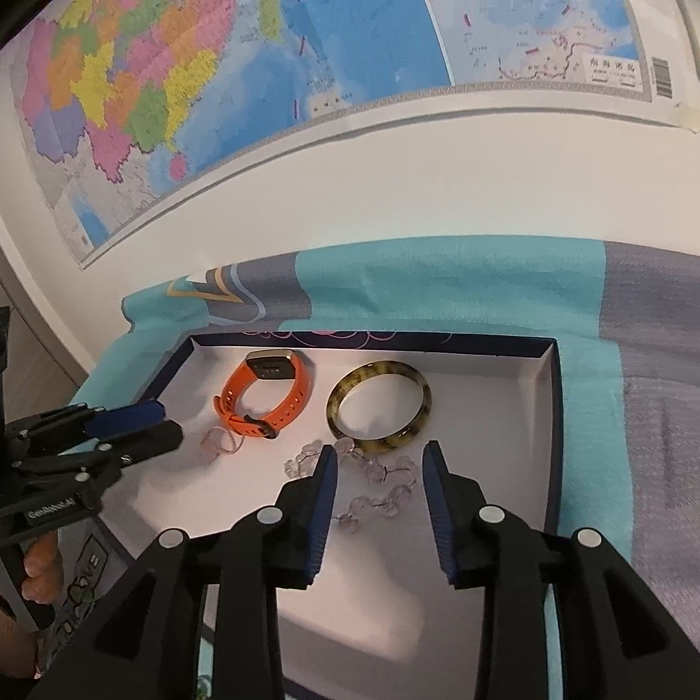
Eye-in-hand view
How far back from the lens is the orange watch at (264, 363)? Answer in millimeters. I'd estimate 224 millimeters.
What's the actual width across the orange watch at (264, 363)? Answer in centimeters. Probably around 6.5 centimeters.
